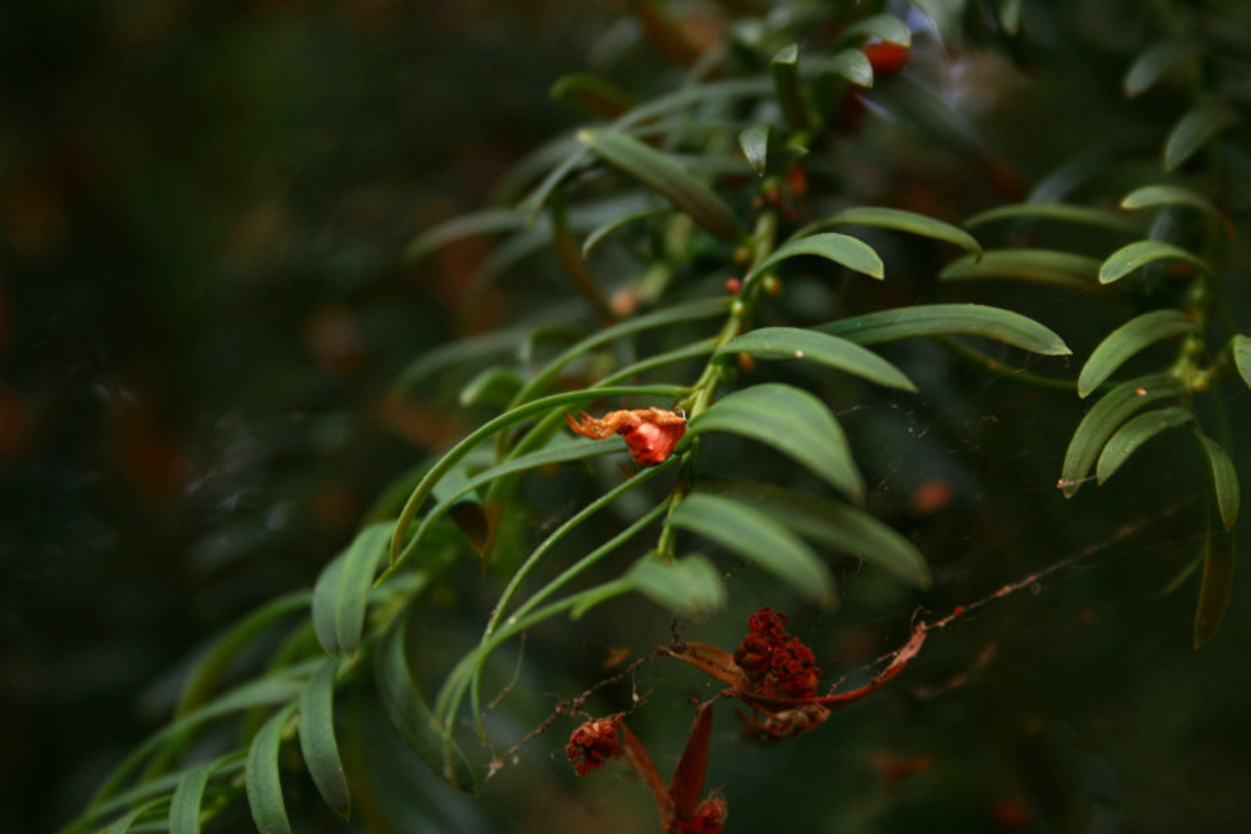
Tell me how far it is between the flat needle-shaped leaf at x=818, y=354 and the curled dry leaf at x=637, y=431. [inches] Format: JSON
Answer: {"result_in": 0.7}
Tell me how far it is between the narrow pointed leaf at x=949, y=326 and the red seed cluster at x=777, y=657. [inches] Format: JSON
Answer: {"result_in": 1.5}
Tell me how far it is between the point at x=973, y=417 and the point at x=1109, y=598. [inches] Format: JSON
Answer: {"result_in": 1.6}
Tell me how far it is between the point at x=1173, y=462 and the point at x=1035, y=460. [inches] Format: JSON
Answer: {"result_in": 1.0}
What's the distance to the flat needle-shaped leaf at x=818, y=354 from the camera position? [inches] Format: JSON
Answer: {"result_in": 4.5}
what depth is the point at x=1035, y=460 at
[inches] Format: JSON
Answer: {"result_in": 5.8}
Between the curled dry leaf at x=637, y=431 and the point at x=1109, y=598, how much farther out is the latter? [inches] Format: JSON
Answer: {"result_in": 1.9}
